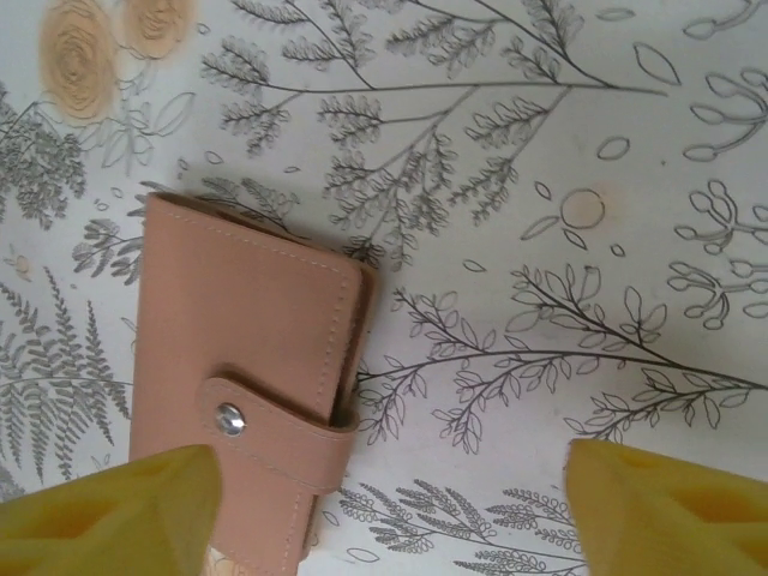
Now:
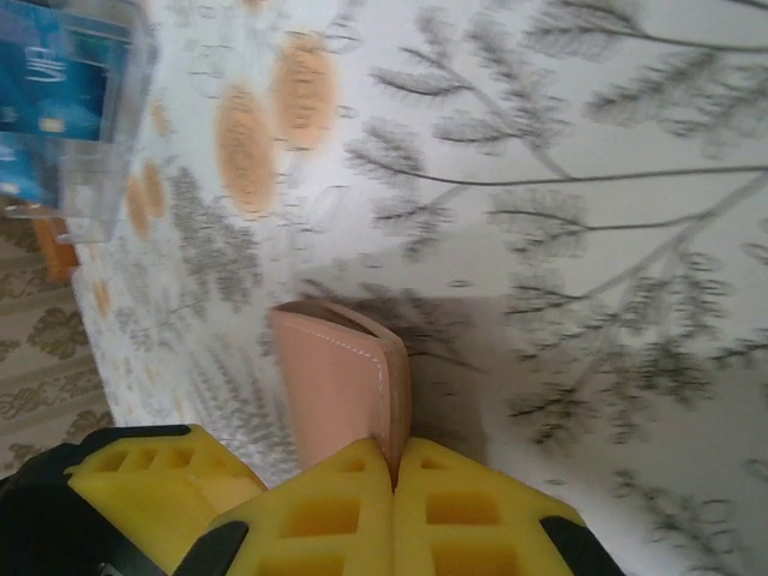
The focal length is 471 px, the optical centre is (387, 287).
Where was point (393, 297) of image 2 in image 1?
[234, 187]
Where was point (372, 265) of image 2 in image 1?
[216, 161]
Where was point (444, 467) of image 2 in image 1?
on the gripper
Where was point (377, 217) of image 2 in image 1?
[226, 119]
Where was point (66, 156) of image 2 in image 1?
out of view
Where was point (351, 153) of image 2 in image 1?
[207, 64]
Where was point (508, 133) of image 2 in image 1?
[335, 56]
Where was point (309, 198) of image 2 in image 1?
[155, 104]
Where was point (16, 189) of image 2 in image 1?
out of view
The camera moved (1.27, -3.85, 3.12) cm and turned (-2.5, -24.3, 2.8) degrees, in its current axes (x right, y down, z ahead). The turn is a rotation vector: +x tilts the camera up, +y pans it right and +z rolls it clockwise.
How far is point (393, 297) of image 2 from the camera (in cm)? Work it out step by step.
Match in image 1: (234, 187)
Lens distortion: small
Without the rotation = (234, 187) rotated by (2.5, 24.3, -2.8) degrees = (434, 173)
Shift in y = 173 - 297 = -124 px
Pixels from centre = 173 - 287 = -114 px
Depth = (focal length * move down - pixels from centre * move ahead) / shift = (471 * (-3.85) - (-114) * 3.12) / (-124) = (-1813.35 - (-355.68)) / (-124) = -1457.67 / (-124) = 11.8 cm
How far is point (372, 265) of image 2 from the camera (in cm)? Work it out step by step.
Match in image 1: (216, 161)
Lens distortion: small
Without the rotation = (216, 161) rotated by (2.5, 24.3, -2.8) degrees = (416, 150)
Shift in y = 150 - 265 = -115 px
Pixels from centre = 150 - 287 = -137 px
Depth = (focal length * move down - pixels from centre * move ahead) / shift = (471 * (-3.85) - (-137) * 3.12) / (-115) = (-1813.35 - (-427.44)) / (-115) = -1385.91 / (-115) = 12.1 cm
